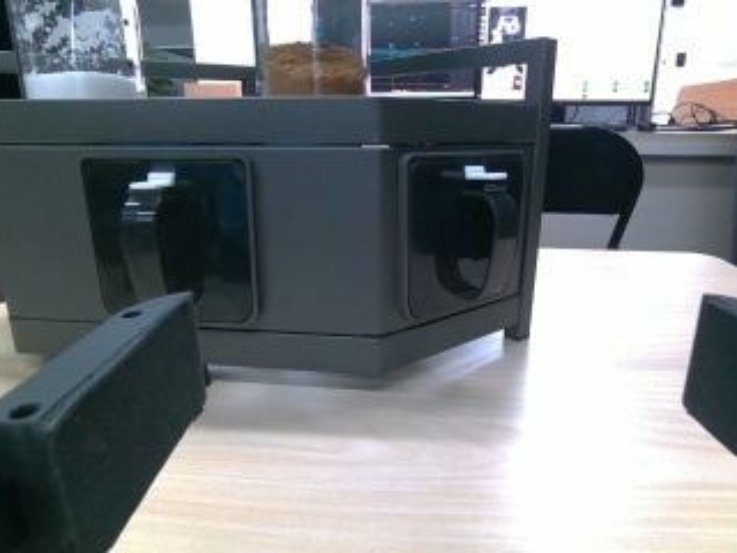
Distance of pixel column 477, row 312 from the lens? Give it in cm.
22.2 centimetres.
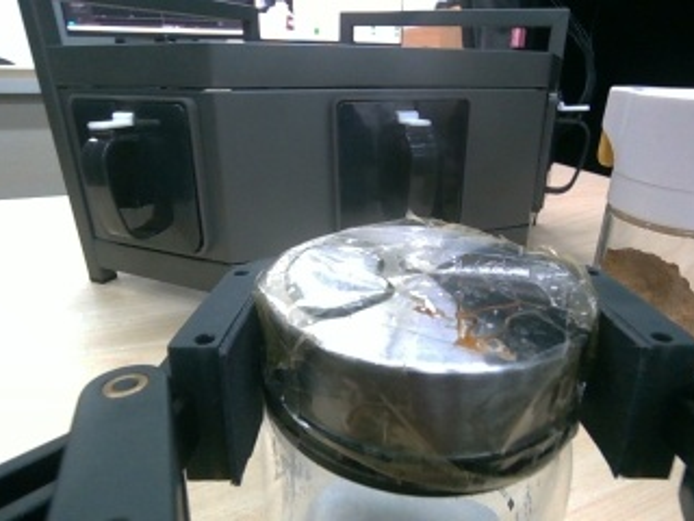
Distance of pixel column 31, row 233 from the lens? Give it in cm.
36.5 centimetres.
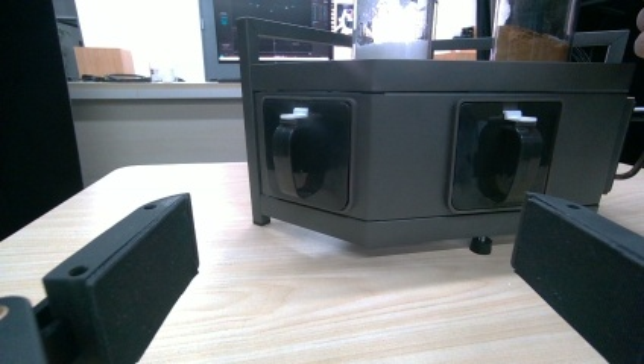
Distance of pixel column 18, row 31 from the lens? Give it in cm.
93.1 centimetres.
